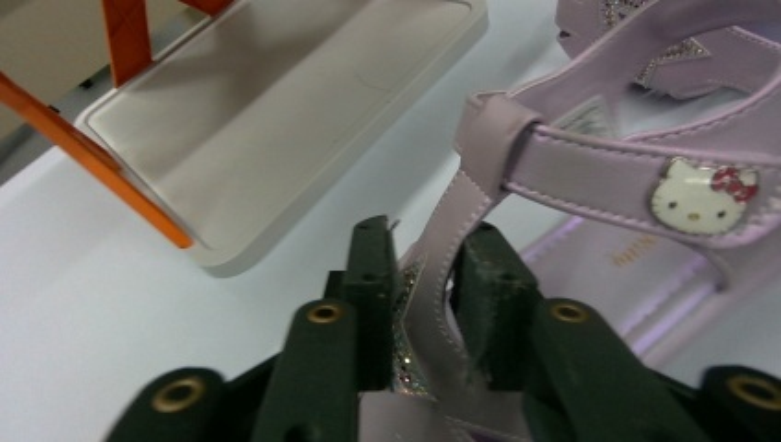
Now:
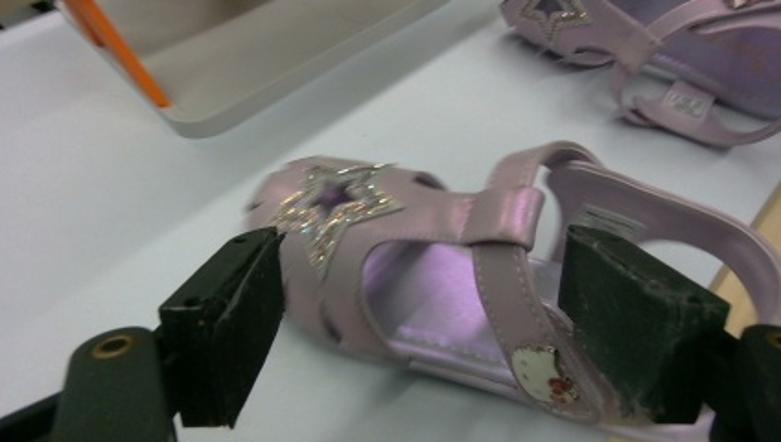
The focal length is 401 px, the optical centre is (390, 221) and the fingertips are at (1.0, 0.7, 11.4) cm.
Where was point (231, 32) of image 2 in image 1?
[247, 127]
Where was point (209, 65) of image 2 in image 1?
[227, 178]
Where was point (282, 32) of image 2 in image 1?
[302, 117]
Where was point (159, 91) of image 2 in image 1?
[177, 233]
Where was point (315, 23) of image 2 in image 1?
[336, 97]
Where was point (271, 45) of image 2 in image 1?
[292, 137]
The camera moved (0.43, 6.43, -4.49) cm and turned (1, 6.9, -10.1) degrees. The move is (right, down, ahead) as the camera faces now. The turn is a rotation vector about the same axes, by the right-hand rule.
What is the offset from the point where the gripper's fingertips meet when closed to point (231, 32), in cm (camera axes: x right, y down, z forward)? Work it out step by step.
Match in image 1: (247, 127)
Lens distortion: small
Without the rotation = (247, 127) rotated by (-1, -6.9, 10.1) degrees = (210, 101)
Shift in y = 101 - 32 = 69 px
Pixels from centre = 101 - 221 = -120 px
Depth = (focal length · move down - pixels from centre · move ahead) / shift = (401 · 6.43 - (-120) · (-4.49)) / 69 = (2578.43 - 538.8) / 69 = 2039.63 / 69 = 29.6 cm
Right of the camera ≈ -11.9 cm
Down from the camera ≈ -14.1 cm
From the fingertips = (right, down, depth) - fingertips = (-11.9, -14.1, 29.6) - (1.0, 0.7, 11.4) = (-12.9, -14.8, 18.2) cm
Between the fingers? no
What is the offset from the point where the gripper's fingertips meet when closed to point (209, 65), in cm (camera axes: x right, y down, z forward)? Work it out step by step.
Match in image 1: (227, 178)
Lens distortion: small
Without the rotation = (227, 178) rotated by (-1, -6.9, 10.1) degrees = (179, 149)
Shift in y = 149 - 65 = 84 px
Pixels from centre = 149 - 221 = -72 px
Depth = (focal length · move down - pixels from centre · move ahead) / shift = (401 · 6.43 - (-72) · (-4.49)) / 84 = (2578.43 - 323.28) / 84 = 2255.15 / 84 = 26.8 cm
Right of the camera ≈ -12.3 cm
Down from the camera ≈ -10.6 cm
From the fingertips = (right, down, depth) - fingertips = (-12.3, -10.6, 26.8) - (1.0, 0.7, 11.4) = (-13.3, -11.3, 15.4) cm
Between the fingers? no
